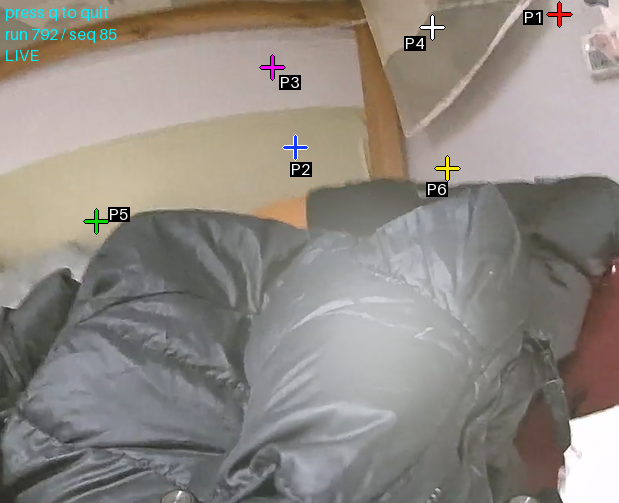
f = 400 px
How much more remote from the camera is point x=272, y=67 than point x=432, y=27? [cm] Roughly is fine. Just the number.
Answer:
34
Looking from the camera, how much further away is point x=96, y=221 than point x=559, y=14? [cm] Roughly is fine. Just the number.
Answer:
48
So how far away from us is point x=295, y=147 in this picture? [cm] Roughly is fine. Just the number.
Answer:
109
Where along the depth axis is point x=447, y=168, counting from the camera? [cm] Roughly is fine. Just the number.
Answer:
92
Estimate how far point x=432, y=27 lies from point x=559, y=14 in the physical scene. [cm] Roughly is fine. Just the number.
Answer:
28
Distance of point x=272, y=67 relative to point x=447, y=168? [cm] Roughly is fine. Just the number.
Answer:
55
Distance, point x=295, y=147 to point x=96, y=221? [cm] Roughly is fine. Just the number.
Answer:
57
